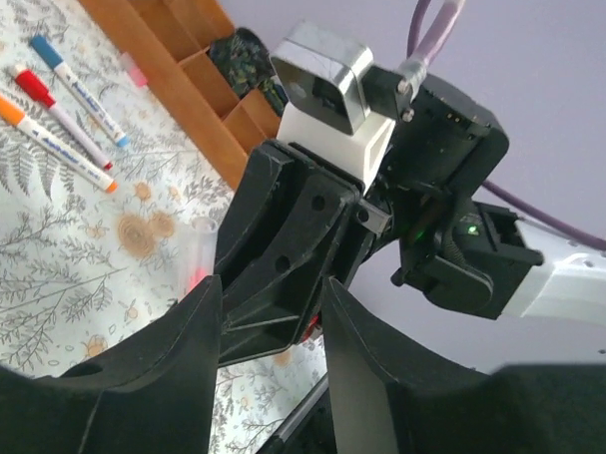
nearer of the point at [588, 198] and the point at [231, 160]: The point at [231, 160].
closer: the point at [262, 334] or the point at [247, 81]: The point at [262, 334].
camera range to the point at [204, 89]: 59 centimeters.
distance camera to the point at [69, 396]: 4 centimeters.
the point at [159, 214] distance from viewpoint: 43 centimeters.
